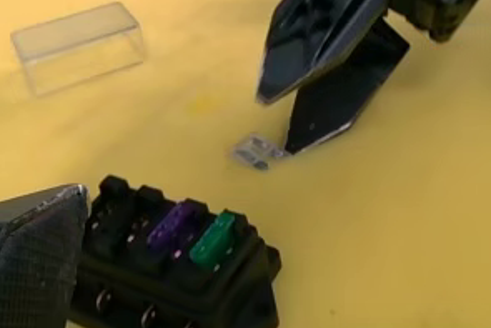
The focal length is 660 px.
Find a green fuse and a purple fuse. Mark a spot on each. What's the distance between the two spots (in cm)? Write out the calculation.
Green fuse: at (213, 243), depth ≈ 19.3 cm
Purple fuse: at (170, 232), depth ≈ 20.1 cm
Difference in the image plane ≈ 1.4 cm
Depth difference = 20.1 − 19.3 = 0.8 cm
Total distance = √(difference in the image plane² + depth difference²) = √(1.4² + 0.8²) = 1.6 cm
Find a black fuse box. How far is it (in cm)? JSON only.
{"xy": [173, 280], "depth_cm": 19.3}
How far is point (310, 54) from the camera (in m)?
0.23
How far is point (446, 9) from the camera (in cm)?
25.4
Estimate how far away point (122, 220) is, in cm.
21.2
